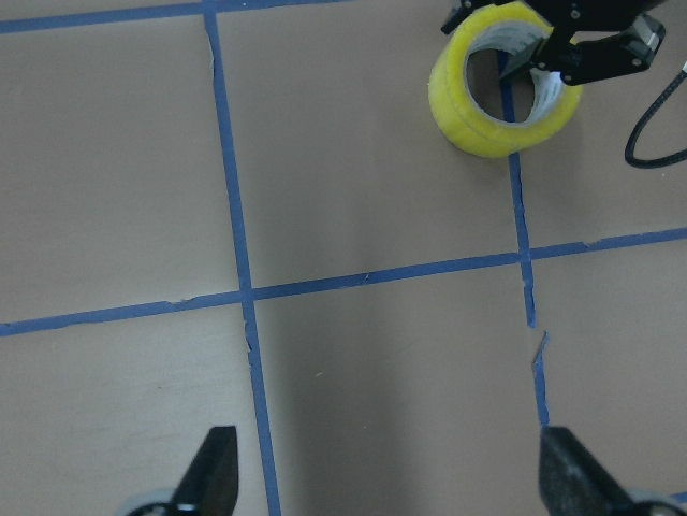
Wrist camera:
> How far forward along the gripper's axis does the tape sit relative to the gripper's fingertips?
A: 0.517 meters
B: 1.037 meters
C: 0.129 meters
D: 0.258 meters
D
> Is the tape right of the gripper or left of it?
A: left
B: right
B
